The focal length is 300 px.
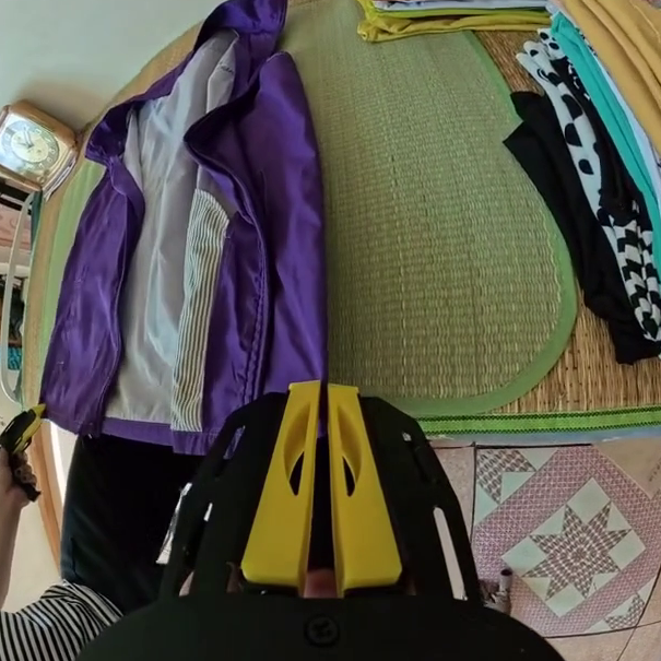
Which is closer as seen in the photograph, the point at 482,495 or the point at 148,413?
the point at 148,413

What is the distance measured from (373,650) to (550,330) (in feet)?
0.786

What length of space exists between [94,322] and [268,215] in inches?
16.10

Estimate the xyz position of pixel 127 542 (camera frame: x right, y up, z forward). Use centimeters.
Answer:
(-35.9, -34.9, 37.2)

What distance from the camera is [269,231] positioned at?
0.290m

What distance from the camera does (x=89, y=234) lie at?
540mm

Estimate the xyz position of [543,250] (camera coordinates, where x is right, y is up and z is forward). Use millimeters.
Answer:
(170, 72, 214)

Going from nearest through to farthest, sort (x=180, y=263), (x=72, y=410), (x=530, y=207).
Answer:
(x=530, y=207) < (x=180, y=263) < (x=72, y=410)

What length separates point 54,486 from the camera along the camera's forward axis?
190.1cm

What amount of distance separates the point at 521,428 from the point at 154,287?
17.13 inches

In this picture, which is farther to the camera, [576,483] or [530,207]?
[576,483]

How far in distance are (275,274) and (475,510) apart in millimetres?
772

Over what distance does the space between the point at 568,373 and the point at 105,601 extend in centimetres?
70.8

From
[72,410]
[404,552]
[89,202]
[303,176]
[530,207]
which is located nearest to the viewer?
[404,552]

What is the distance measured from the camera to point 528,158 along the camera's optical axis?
22.1 cm

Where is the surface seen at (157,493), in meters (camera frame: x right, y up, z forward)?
(-0.323, -0.287, 0.455)

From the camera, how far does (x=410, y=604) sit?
39 mm

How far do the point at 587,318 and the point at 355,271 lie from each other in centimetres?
19.8

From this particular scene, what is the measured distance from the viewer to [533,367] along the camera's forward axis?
201mm

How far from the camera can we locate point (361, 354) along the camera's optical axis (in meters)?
0.261

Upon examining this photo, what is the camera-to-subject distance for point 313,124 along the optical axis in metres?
0.312

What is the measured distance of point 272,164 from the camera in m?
0.314

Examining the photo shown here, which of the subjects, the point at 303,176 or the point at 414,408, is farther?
the point at 303,176
